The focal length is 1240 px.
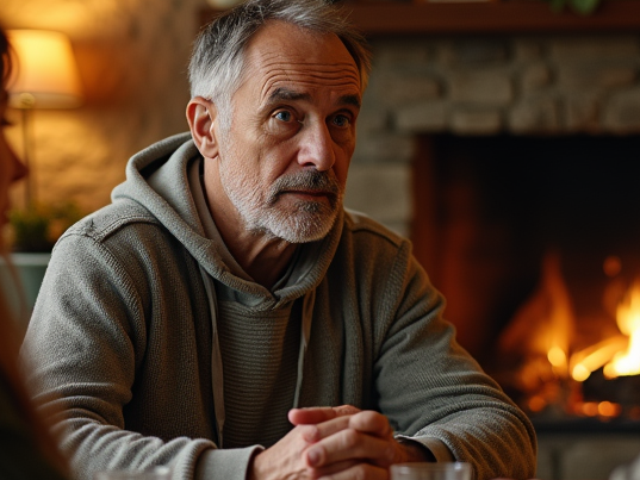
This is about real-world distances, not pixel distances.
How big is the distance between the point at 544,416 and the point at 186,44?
1701 mm

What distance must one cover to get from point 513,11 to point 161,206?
219 centimetres

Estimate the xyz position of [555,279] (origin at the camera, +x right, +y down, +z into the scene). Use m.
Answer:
(0.81, 0.14, 4.22)

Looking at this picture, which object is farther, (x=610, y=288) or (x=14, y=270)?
(x=610, y=288)

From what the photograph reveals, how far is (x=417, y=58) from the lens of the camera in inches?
155

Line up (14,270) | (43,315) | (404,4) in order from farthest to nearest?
1. (404,4)
2. (43,315)
3. (14,270)

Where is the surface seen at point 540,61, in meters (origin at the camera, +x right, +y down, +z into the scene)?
(0.70, -0.57, 3.90)

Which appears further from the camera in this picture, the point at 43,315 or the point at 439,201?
the point at 439,201

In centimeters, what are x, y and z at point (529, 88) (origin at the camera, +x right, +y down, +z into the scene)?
(67, -48, 391)

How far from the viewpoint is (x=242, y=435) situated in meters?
1.87

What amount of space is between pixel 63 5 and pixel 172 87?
1.55 feet

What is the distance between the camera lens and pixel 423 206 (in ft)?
13.5

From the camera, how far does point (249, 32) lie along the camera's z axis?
195cm

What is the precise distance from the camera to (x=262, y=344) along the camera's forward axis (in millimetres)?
1873

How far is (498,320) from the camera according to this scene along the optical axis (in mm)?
4246

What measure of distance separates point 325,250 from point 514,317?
2.41m

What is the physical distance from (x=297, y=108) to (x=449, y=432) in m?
0.57

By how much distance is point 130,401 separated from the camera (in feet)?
5.83

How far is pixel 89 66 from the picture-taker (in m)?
4.25

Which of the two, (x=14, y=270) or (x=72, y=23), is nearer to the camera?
(x=14, y=270)

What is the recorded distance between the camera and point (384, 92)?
396 centimetres

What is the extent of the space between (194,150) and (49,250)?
1.72m

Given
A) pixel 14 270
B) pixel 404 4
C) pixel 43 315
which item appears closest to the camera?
pixel 14 270
